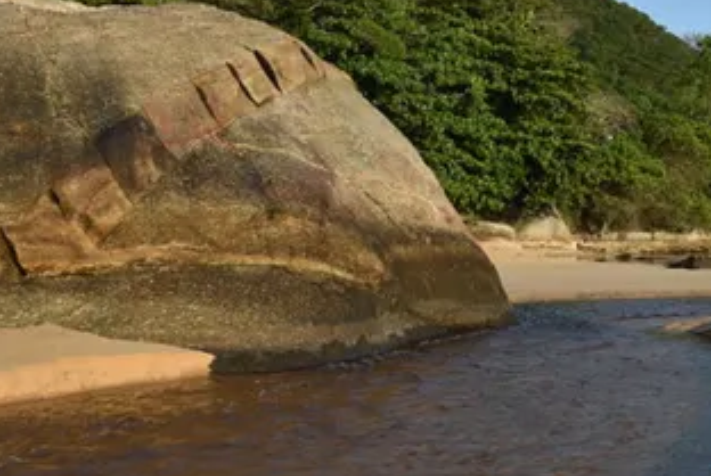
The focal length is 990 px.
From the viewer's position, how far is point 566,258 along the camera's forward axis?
26.0 m

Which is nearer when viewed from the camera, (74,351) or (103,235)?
(74,351)

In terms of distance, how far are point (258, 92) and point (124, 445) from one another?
19.7 feet

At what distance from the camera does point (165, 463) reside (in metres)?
6.06

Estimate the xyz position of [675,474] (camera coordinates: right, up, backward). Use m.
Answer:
(1.87, -1.38, -5.49)

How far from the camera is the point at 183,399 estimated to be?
318 inches

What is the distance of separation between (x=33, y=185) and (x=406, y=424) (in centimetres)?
538

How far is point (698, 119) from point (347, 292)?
46195 mm

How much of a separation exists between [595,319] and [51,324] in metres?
7.50

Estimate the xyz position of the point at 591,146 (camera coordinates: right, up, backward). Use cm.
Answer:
(735, 285, -3030)

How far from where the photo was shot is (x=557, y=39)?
35.8m

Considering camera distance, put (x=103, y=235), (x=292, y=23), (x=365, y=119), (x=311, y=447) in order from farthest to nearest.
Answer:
(x=292, y=23), (x=365, y=119), (x=103, y=235), (x=311, y=447)

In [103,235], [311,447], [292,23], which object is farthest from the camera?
[292,23]

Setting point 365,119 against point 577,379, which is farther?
point 365,119

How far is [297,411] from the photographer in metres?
7.62

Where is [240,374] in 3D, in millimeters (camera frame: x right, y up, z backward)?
(-1050, -1282, -9331)

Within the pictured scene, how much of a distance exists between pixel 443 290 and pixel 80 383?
4.81 metres

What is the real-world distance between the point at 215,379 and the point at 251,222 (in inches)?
85.5

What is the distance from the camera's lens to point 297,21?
31.0 metres

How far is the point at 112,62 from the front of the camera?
11.2m

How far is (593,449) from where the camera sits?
6161 mm

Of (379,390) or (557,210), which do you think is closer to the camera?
(379,390)

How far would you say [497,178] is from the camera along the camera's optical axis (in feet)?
95.4
